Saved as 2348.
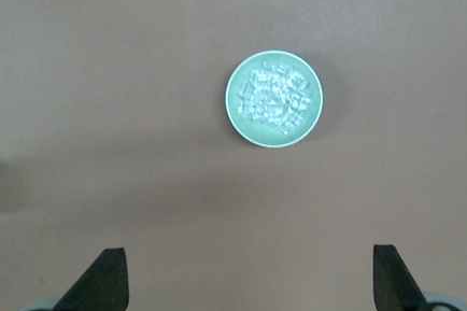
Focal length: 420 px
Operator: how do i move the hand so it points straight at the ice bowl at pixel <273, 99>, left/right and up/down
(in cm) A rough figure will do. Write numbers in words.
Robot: right one centimetre, then up one centimetre
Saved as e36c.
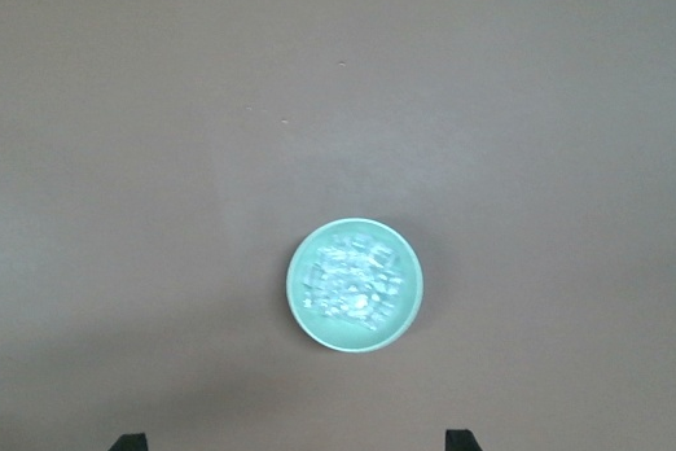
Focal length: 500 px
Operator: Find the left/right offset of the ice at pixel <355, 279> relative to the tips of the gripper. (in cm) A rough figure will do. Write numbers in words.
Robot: right four centimetres
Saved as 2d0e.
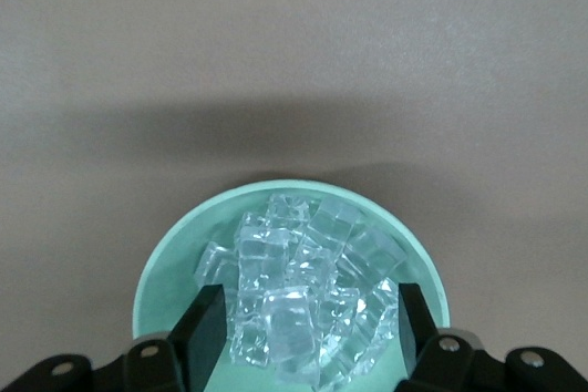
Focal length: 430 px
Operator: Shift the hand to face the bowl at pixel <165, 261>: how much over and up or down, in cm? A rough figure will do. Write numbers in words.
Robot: left six centimetres, then up one centimetre
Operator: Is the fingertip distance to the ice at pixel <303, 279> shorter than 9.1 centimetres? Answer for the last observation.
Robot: yes
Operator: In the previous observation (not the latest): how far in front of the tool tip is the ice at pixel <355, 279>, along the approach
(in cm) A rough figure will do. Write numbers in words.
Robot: thirty-seven centimetres
